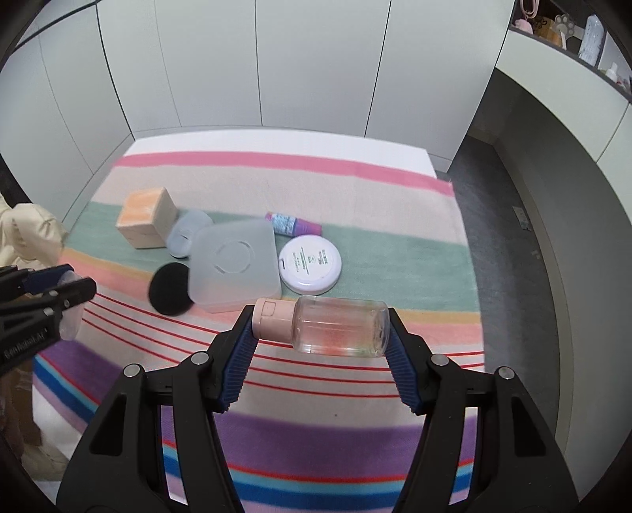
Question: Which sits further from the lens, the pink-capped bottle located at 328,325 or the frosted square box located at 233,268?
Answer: frosted square box

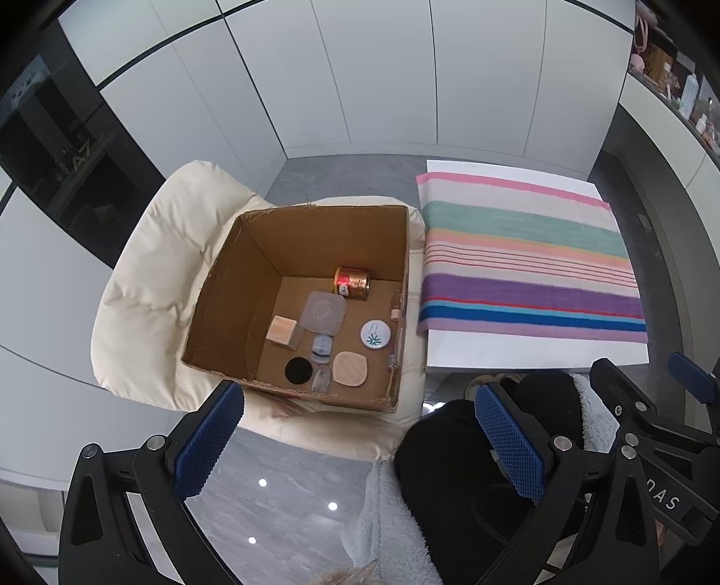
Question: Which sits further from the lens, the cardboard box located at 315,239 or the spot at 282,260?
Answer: spot at 282,260

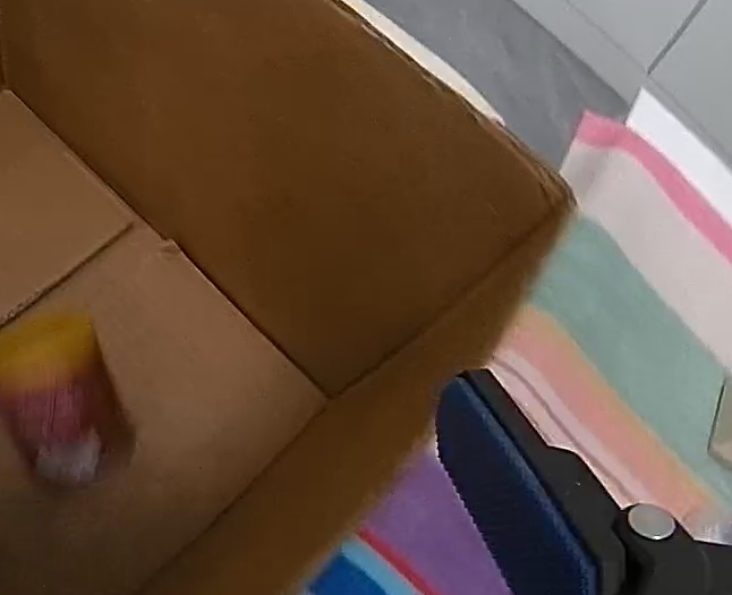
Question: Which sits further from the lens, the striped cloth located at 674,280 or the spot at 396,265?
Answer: striped cloth located at 674,280

